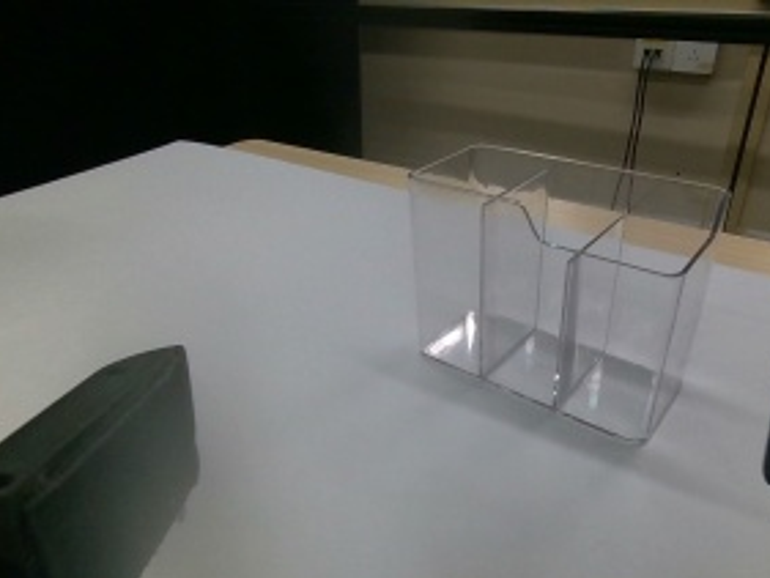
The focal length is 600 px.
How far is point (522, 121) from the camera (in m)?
1.643
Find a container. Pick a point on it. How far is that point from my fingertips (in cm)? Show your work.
Where the fingertips would meet: at (471, 362), depth ≈ 11.2 cm
Container: at (563, 289), depth ≈ 24.6 cm
Forward = object depth - fingertip depth = 24.6 - 11.2 = 13.4 cm
Right of the fingertips ≈ 4.8 cm
Down from the fingertips ≈ -2.2 cm
Distance = √(forward² + right² + down²) = √(13.4² + 4.8² + (-2.2)²) = 14.4 cm
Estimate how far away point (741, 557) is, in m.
0.212
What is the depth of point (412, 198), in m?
0.276
